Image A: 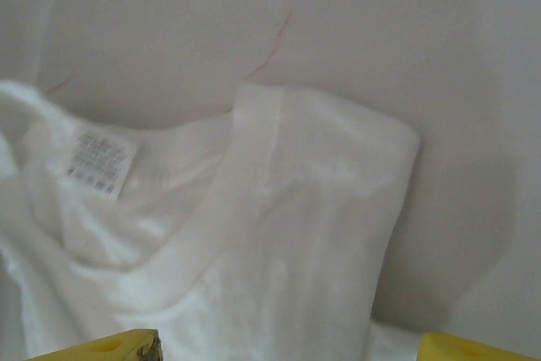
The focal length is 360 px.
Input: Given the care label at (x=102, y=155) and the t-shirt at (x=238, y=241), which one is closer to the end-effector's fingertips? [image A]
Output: The t-shirt
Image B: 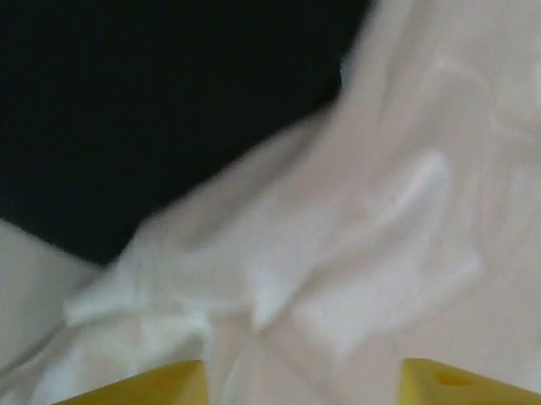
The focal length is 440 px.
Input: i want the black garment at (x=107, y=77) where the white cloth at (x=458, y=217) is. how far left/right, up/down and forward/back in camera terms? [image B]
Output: 13.0 cm right; 3.5 cm down; 11.7 cm forward
